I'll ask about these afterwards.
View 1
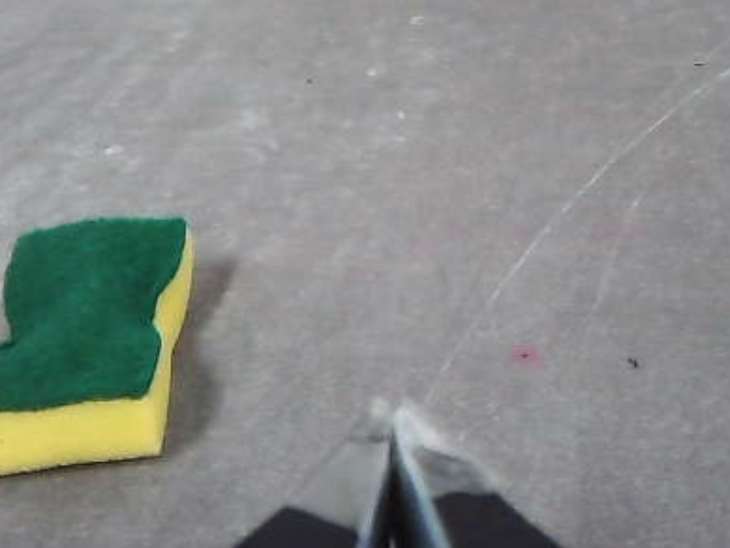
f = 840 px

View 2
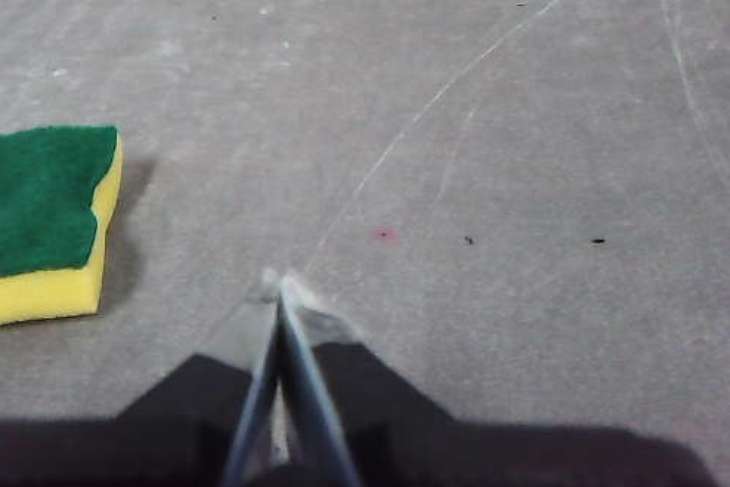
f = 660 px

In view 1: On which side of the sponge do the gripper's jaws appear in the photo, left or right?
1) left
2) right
2) right
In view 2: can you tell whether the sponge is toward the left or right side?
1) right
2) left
2) left
